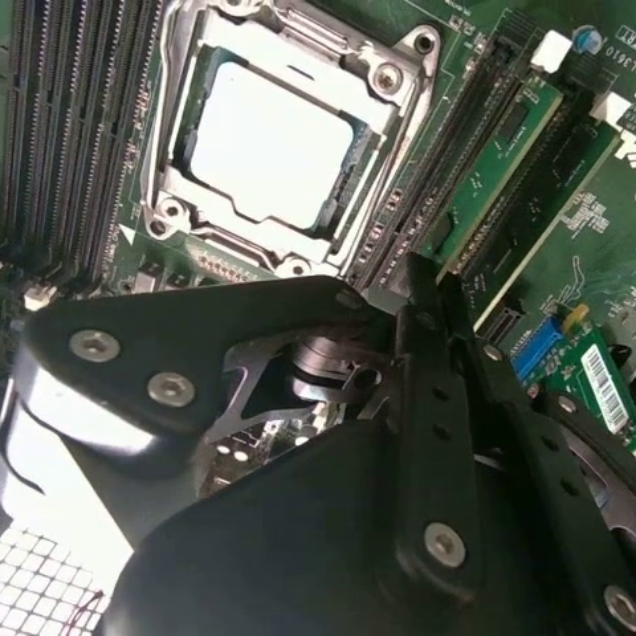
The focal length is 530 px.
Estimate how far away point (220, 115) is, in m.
0.156
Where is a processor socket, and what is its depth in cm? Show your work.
Position in the image: (290, 115)
Opposite edges: (156, 114), (403, 158)
Apparent size = sqrt((403 - 156)^2 + (158 - 114)^2) = 251 px
Physical size ≈ 7.7 cm
Depth = focal length * physical size / apparent size = 530 * 7.7 / 251 = 16.3 cm
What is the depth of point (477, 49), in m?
0.147
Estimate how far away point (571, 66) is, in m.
0.147
